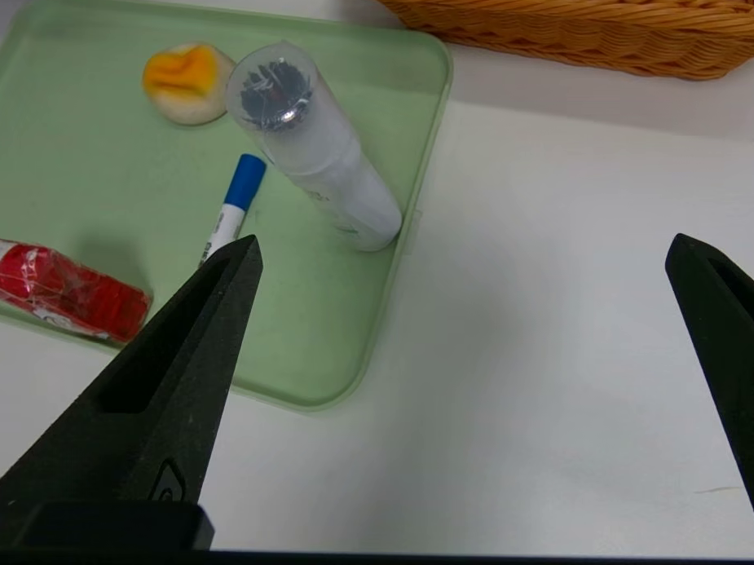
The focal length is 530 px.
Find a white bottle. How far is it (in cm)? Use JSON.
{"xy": [284, 107], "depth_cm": 20.0}
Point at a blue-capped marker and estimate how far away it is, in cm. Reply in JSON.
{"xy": [251, 168], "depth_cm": 35.9}
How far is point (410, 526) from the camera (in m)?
0.290
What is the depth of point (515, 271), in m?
0.324
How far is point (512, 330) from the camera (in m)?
0.314
